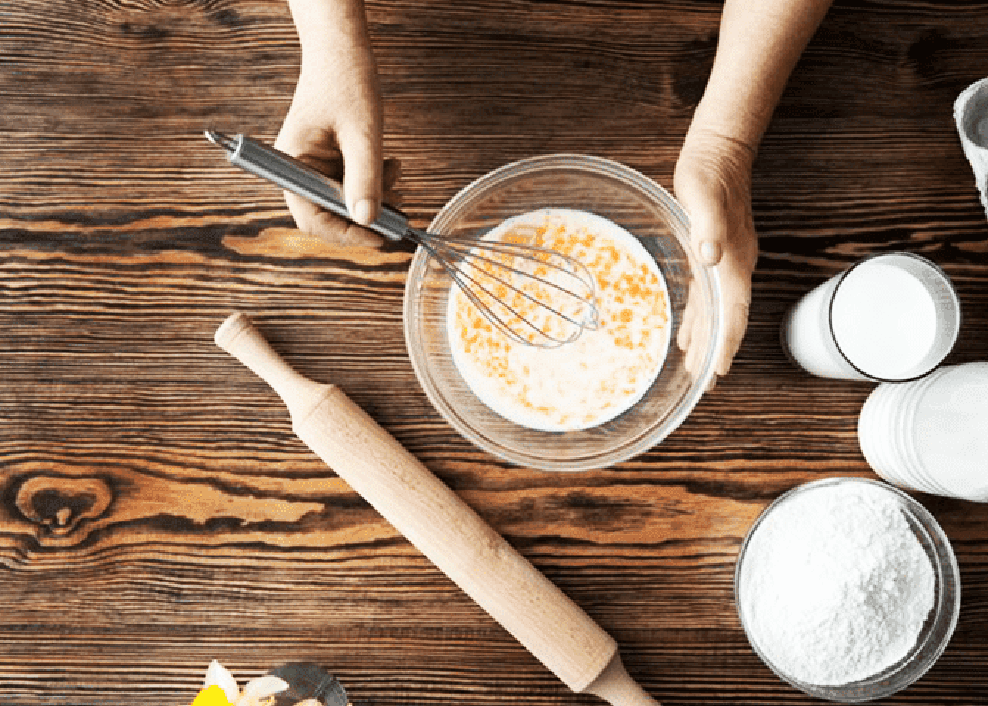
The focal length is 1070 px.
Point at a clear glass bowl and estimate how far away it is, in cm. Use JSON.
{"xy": [602, 202], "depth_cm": 69.6}
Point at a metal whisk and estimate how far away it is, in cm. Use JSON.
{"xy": [471, 265], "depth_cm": 67.2}
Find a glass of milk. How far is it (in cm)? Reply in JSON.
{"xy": [875, 321], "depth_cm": 62.7}
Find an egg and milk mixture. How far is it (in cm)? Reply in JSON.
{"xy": [585, 359], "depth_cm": 68.1}
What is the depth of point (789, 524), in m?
0.652
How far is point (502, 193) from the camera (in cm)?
69.4
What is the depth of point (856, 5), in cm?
69.4
